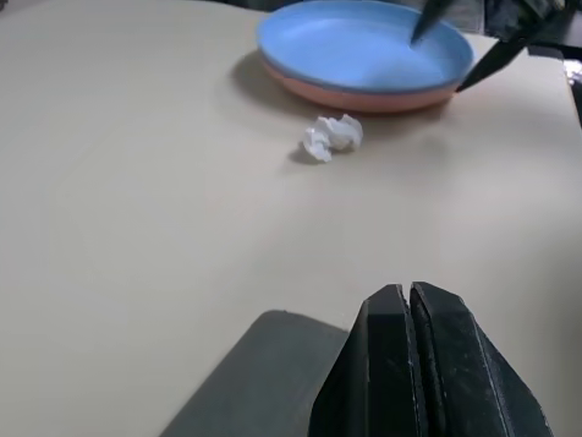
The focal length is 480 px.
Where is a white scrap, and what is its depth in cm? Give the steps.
Location: (330, 135)
Endpoints: (324, 118), (338, 149)
Span in pixels = sqrt((338 - 324)^2 + (149 - 118)^2) = 34 px
Physical span ≈ 2.3 cm
Depth = focal length * physical span / span in pixels = 480 * 2.3 / 34 = 32.5 cm
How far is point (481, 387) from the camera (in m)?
0.06
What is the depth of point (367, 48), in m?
0.47
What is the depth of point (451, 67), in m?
0.43
